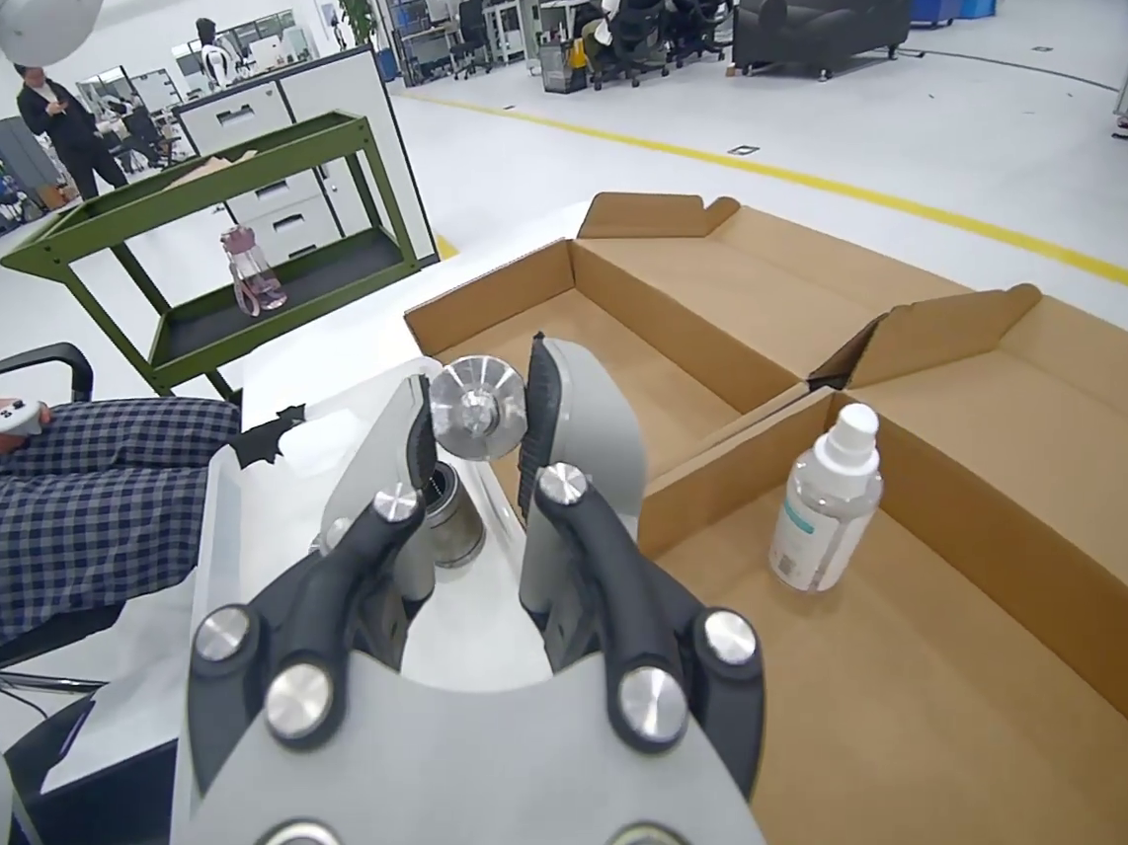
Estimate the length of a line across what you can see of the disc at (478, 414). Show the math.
Real span ≈ 2.8 cm
Edge pixels: (476, 355), (481, 461)
Apparent span = √((481 − 476)² + (461 − 355)²) = 106 px
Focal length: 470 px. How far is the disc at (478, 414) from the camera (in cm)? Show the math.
Depth = focal length × real span ÷ apparent span = 470 × 2.8 ÷ 106 = 12.4 cm
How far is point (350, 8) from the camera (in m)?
5.398
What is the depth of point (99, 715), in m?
0.573
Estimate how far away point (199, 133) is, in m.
1.624
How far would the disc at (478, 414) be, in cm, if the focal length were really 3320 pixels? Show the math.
Depth = focal length × real span ÷ apparent span = 3320 × 2.8 ÷ 106 = 87.7 cm
